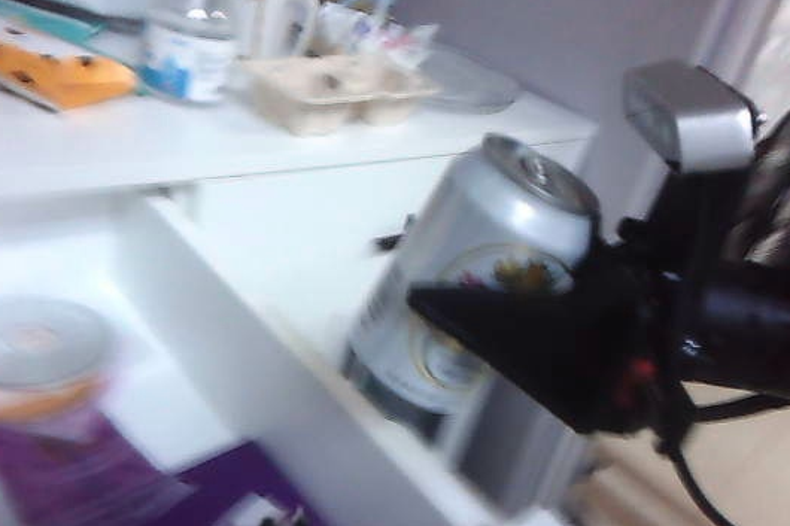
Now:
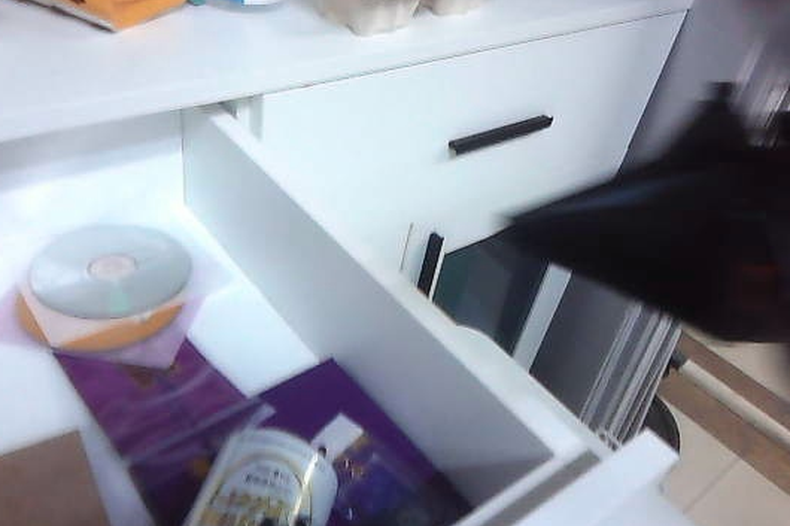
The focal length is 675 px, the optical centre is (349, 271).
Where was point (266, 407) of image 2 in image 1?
[181, 487]
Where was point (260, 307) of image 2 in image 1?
[181, 386]
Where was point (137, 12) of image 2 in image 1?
[83, 97]
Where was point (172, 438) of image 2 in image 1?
[80, 514]
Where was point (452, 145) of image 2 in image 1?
[377, 242]
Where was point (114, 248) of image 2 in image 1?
[36, 320]
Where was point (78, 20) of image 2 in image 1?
[22, 98]
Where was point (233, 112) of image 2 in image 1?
[170, 196]
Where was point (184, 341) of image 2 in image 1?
[99, 415]
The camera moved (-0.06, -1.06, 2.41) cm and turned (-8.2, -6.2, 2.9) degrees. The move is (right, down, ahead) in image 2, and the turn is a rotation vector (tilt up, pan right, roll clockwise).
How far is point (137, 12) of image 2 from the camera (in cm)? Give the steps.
Same point in image 1: (83, 97)
Lens distortion: small
With the camera's turn undone = (83, 97) rotated by (8.2, 6.2, -2.9) degrees = (143, 10)
Shift in x = 143 - 137 = 6 px, too small to triangulate
Depth ≈ 52.6 cm
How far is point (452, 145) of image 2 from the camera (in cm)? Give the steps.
Same point in image 1: (377, 242)
Lens distortion: small
With the camera's turn undone = (377, 242) rotated by (8.2, 6.2, -2.9) degrees = (448, 140)
Shift in y = 140 - 145 = -5 px, too small to triangulate
Depth ≈ 69.7 cm
